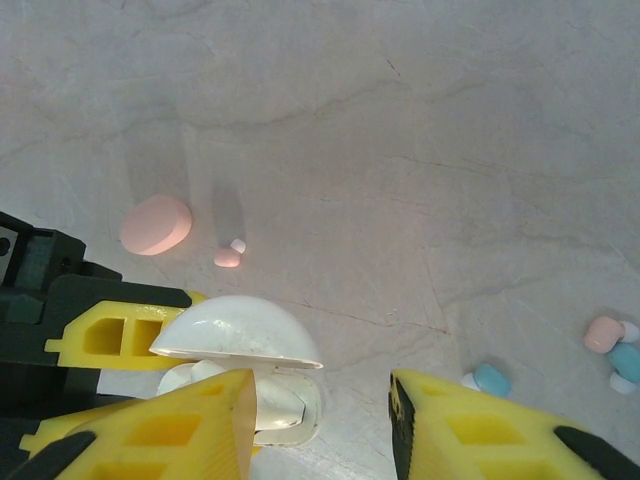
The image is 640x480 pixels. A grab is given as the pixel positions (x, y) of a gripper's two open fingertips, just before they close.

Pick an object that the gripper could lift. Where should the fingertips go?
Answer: [[149, 195], [169, 266]]

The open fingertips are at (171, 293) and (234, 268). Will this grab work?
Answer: No

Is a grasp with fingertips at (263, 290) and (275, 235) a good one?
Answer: No

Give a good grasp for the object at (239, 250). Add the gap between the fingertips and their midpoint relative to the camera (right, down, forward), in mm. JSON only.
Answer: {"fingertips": [[226, 281], [239, 227]], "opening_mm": 44, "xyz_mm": [-65, 10, 313]}

